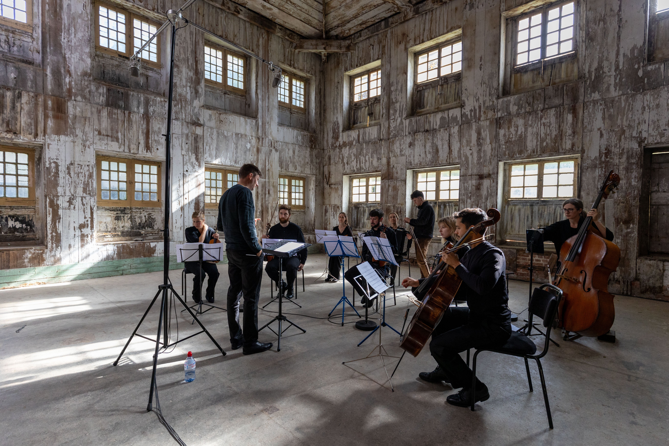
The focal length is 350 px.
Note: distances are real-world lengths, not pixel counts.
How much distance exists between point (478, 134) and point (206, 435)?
25.7 feet

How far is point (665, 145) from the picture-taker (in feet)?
19.0

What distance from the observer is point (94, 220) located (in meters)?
7.31

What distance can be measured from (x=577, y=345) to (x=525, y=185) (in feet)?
14.9

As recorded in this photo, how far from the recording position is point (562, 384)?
2957 millimetres

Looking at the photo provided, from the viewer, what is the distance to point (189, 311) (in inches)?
150

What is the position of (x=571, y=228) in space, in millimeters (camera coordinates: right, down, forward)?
(3002, 64, 4395)

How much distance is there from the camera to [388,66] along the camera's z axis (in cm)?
981

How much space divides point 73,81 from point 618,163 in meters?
10.5

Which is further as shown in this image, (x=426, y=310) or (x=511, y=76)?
(x=511, y=76)

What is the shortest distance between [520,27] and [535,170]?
3165 mm

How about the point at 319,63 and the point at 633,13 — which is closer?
the point at 633,13

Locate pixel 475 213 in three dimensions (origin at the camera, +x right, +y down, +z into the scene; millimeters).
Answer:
(1080, -76, 2652)

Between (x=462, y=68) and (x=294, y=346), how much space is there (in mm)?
7569

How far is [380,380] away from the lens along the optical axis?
9.86 feet

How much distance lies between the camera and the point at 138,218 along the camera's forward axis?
8.12 m

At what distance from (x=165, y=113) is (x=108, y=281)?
13.3 ft

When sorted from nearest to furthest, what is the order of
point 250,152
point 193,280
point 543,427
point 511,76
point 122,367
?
point 543,427, point 122,367, point 193,280, point 511,76, point 250,152

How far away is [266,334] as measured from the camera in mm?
4082

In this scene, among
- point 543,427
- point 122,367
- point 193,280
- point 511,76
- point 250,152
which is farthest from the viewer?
point 250,152

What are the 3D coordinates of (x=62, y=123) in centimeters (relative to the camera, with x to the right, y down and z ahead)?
(-535, -196, 684)

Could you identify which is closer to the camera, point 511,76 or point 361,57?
point 511,76

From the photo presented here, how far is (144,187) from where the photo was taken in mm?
8227
